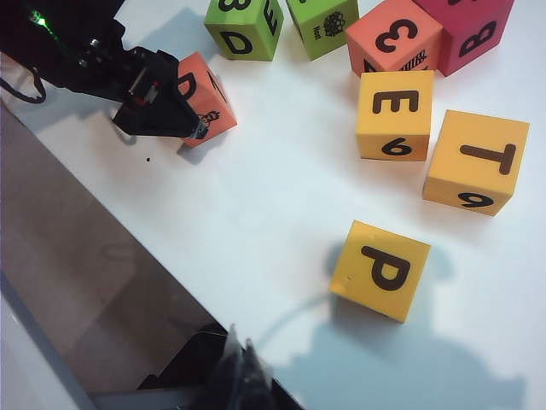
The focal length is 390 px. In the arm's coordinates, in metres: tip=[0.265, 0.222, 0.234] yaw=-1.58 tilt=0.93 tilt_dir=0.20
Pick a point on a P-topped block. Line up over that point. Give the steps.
P-topped block: pixel (380, 266)
Going straight down, the gripper lands at: (343, 350)
Gap right in the image ~ 0.031 m
Gap up in the image ~ 0.050 m
Image right, in the arm's axes = (cos(yaw), sin(yaw)) = (cos(-1.58), sin(-1.58)) = (-0.009, -1.000)
Image up, in the arm's axes = (-sin(yaw), cos(yaw)) = (1.000, -0.009)
Move = gap right * image right + gap up * image up = 0.031 * (-0.009, -1.000) + 0.050 * (1.000, -0.009) = (0.050, -0.031) m
Goal = tip + move = (0.265, 0.222) + (0.050, -0.031) = (0.315, 0.191) m
Distance to move = sqrt(0.050**2 + (-0.031)**2) = 0.059 m
Already lined up (within 0.02 m)? 0.059 >= 0.02, so no
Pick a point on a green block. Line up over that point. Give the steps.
Green block: pixel (243, 27)
Going straight down, the gripper lands at: (343, 350)
Gap right in the image ~ -0.070 m
Gap up in the image ~ 0.261 m
Image right, in the arm's axes = (cos(yaw), sin(yaw)) = (cos(-1.58), sin(-1.58)) = (-0.009, -1.000)
Image up, in the arm's axes = (-sin(yaw), cos(yaw)) = (1.000, -0.009)
Move = gap right * image right + gap up * image up = -0.070 * (-0.009, -1.000) + 0.261 * (1.000, -0.009) = (0.262, 0.068) m
Goal = tip + move = (0.265, 0.222) + (0.262, 0.068) = (0.527, 0.290) m
Distance to move = sqrt(0.262**2 + 0.068**2) = 0.271 m
Already lined up (within 0.02 m)? 0.271 >= 0.02, so no
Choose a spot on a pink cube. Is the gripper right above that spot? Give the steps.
Pink cube: pixel (474, 23)
Going straight down, the gripper lands at: (343, 350)
Gap right in the image ~ 0.108 m
Gap up in the image ~ 0.222 m
Image right, in the arm's axes = (cos(yaw), sin(yaw)) = (cos(-1.58), sin(-1.58)) = (-0.009, -1.000)
Image up, in the arm's axes = (-sin(yaw), cos(yaw)) = (1.000, -0.009)
Move = gap right * image right + gap up * image up = 0.108 * (-0.009, -1.000) + 0.222 * (1.000, -0.009) = (0.221, -0.110) m
Goal = tip + move = (0.265, 0.222) + (0.221, -0.110) = (0.486, 0.112) m
Distance to move = sqrt(0.221**2 + (-0.110)**2) = 0.247 m
Lined up (within 0.02 m)? 0.247 >= 0.02, so no
